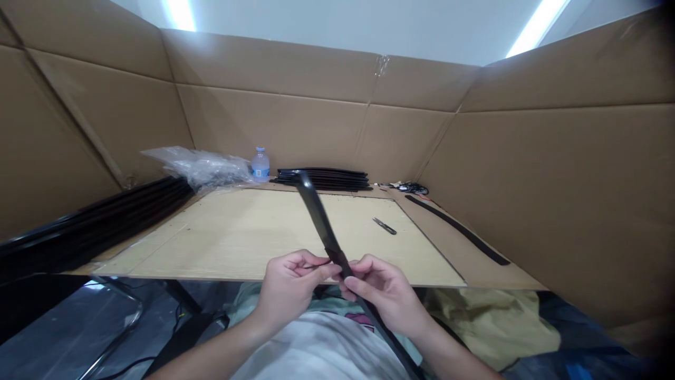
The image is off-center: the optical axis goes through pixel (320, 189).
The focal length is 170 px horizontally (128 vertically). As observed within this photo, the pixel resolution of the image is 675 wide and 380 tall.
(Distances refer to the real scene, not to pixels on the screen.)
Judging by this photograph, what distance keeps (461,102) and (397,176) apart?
433 mm

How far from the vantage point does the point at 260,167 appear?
2.328 ft

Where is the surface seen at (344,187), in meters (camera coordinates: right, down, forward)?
(0.108, -0.010, 0.742)

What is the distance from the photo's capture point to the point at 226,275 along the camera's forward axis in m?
0.320

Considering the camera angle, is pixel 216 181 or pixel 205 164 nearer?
pixel 205 164

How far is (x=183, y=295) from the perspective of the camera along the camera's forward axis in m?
0.708

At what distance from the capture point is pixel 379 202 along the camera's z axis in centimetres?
67.4

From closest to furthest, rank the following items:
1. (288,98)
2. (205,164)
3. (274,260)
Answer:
(274,260) → (205,164) → (288,98)

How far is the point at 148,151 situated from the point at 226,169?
0.231 metres

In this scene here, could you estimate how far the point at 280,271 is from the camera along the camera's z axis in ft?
0.688

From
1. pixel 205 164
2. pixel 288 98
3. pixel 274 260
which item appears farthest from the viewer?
pixel 288 98

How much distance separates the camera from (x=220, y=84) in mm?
615

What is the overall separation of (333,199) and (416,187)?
1.453 feet

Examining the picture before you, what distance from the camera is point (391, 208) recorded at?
63.7 centimetres

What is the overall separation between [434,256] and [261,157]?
2.339 ft

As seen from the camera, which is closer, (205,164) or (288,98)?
(205,164)

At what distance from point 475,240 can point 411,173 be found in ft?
1.505

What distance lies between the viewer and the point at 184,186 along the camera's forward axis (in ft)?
1.907

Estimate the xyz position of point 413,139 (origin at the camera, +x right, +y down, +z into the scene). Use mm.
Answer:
(407, -285, 723)

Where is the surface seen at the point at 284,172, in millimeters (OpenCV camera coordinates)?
(-156, -103, 739)

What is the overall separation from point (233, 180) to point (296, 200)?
10.93 inches

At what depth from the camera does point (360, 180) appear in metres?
0.767
